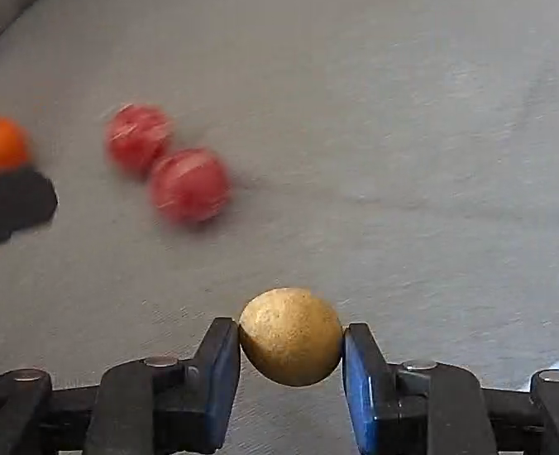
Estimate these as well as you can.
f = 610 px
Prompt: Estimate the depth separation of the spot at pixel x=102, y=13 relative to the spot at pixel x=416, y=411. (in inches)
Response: 11.1

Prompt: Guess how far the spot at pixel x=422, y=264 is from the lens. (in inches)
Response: 9.3

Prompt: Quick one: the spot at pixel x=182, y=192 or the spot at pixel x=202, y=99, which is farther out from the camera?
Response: spot at pixel x=202, y=99

